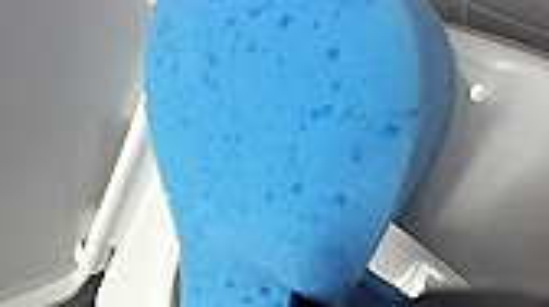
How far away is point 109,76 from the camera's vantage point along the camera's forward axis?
7.68 inches

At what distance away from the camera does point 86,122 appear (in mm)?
204

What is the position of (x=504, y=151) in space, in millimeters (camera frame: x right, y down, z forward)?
(91, -2, 108)

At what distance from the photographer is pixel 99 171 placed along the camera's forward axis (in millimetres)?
229

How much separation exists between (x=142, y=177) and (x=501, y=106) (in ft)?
0.73

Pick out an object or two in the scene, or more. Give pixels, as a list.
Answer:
- sponge (302,148)

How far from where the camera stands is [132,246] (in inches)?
9.63

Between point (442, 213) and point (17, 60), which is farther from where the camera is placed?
point (17, 60)

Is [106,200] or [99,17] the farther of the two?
[106,200]

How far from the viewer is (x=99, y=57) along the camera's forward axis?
186 mm

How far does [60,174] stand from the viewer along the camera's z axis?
8.43 inches

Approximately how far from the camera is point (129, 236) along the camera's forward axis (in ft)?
0.80

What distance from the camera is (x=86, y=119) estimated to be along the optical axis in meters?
0.20

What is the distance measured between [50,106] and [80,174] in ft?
0.20

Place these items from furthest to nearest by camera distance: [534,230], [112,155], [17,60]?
[112,155], [17,60], [534,230]

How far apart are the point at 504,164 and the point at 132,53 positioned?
0.707ft

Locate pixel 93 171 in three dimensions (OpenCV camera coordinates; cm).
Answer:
(-13.8, 1.2, 22.6)

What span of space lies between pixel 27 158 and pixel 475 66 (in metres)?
0.26
